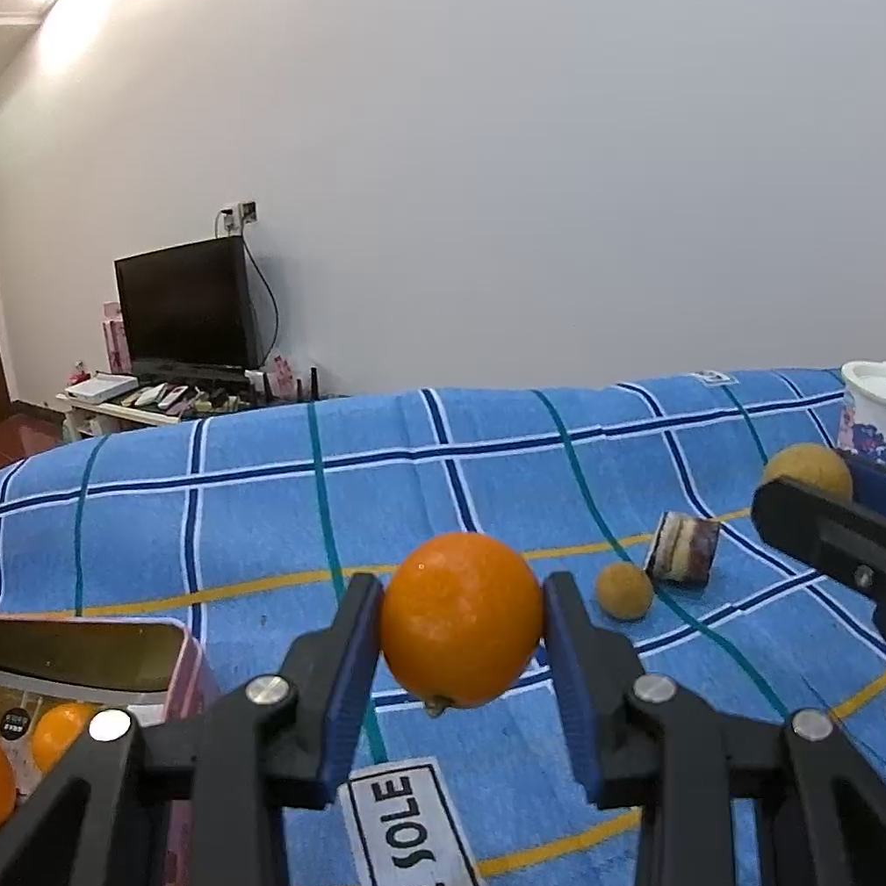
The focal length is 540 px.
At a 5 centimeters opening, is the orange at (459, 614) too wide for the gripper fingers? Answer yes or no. no
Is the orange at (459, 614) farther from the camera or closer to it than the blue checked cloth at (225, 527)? closer
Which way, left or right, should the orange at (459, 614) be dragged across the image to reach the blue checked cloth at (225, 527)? left
